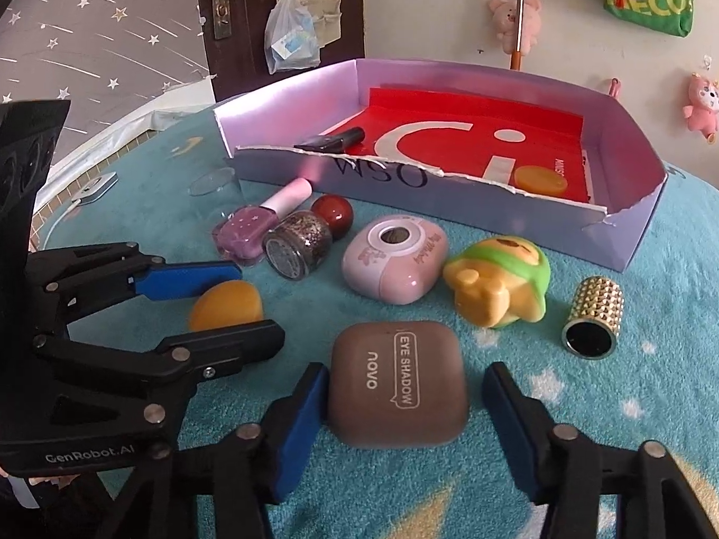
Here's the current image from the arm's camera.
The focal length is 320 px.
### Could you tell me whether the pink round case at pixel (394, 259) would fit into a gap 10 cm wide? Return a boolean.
True

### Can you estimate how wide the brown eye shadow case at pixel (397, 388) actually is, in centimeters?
Around 5 cm, I'd say.

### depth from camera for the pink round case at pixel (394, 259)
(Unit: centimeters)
About 14 cm.

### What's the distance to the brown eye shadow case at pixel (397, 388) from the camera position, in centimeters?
Looks like 10 cm.

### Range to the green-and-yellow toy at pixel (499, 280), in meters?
0.12 m from the camera.

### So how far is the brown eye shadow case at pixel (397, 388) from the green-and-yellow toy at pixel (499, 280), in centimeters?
It comes to 5 cm.

